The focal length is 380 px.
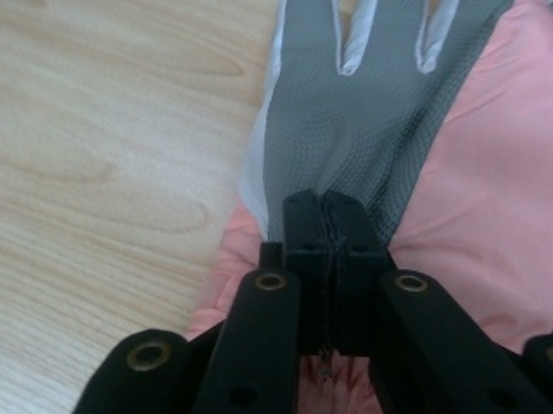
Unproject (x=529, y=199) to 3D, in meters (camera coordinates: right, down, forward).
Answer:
(0.066, -0.002, 0.097)

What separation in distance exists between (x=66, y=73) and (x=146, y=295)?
0.101 metres

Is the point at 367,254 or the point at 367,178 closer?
the point at 367,254

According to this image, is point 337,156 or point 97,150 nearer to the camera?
point 337,156

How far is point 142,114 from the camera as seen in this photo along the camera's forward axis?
150mm

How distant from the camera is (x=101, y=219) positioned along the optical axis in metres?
0.135

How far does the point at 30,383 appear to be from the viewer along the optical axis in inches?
4.59

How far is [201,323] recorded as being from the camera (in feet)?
0.328

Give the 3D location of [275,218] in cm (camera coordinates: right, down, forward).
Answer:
(0.0, 0.3, 11.1)

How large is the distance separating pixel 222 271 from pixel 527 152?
94mm

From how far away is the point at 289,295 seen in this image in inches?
2.67

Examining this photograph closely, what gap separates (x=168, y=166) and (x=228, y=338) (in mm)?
98

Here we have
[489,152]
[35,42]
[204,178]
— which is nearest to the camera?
[489,152]

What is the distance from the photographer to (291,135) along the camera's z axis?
0.122m

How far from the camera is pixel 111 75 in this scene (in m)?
0.157

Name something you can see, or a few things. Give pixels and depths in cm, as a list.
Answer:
- grey-and-pink glove (400,130): 12.2 cm

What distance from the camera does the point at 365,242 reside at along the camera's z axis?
3.12 inches
